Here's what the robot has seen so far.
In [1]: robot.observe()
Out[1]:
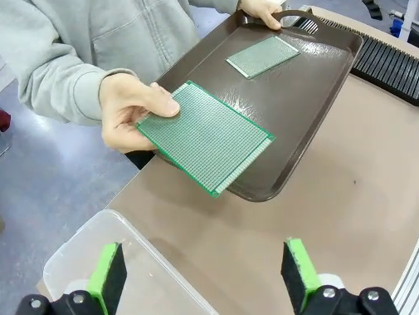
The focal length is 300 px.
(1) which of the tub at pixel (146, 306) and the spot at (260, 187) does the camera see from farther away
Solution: The tub at pixel (146, 306)
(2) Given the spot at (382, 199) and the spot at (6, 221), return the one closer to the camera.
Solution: The spot at (382, 199)
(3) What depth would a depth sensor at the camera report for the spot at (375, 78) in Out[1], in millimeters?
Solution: Approx. 687 mm
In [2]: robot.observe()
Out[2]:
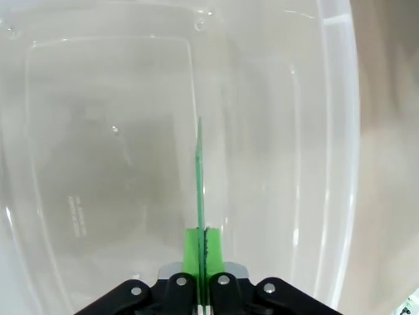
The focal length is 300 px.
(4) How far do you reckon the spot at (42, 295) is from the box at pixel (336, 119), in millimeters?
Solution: Approx. 232 mm
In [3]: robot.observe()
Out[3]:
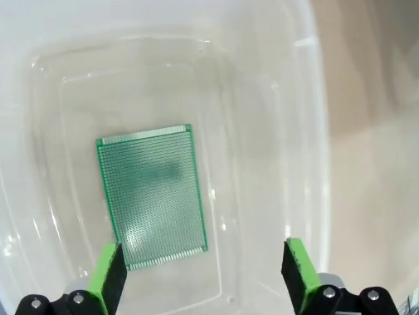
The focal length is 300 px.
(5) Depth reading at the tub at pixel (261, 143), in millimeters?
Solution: Approx. 247 mm
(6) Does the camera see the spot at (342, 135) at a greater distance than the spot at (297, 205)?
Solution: Yep
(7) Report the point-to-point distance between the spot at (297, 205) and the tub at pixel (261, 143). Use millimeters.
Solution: Approx. 62 mm
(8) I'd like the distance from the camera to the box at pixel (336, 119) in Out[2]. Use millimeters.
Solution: Approx. 147 mm
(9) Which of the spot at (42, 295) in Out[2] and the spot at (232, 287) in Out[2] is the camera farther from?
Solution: The spot at (42, 295) in Out[2]
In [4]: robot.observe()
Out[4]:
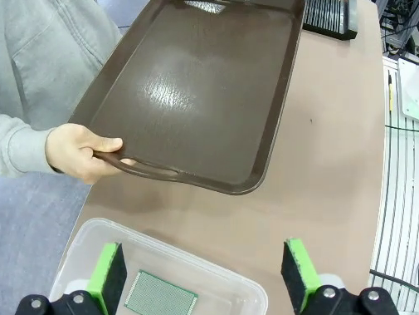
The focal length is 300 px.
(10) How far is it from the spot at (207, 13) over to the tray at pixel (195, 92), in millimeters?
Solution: Approx. 202 mm
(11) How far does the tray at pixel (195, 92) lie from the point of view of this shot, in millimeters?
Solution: Approx. 477 mm
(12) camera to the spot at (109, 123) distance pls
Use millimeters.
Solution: Approx. 481 mm
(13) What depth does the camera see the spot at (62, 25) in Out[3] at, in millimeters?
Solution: Approx. 197 mm
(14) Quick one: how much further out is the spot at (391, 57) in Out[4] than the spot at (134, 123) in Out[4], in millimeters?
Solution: Approx. 1185 mm
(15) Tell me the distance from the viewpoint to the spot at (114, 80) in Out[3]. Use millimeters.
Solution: Approx. 226 mm
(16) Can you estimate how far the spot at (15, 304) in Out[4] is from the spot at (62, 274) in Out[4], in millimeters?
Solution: Approx. 1219 mm
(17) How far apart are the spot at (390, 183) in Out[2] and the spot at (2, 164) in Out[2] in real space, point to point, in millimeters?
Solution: Approx. 415 mm
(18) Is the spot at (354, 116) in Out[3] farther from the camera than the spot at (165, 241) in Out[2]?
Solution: Yep
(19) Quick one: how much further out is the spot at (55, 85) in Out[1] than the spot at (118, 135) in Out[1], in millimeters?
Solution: Approx. 71 mm
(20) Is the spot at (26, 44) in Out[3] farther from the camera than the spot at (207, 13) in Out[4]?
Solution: Nope
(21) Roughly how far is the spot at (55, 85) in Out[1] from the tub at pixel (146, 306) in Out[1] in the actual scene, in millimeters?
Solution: Approx. 432 mm
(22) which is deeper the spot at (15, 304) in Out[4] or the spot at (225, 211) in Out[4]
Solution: The spot at (15, 304) in Out[4]
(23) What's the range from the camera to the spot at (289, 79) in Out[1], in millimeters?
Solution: Approx. 490 mm
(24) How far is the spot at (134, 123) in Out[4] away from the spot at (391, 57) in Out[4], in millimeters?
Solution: Approx. 1886 mm
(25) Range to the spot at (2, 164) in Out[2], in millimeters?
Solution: Approx. 161 mm
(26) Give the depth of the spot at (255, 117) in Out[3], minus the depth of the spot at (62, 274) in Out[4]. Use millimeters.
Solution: -193 mm
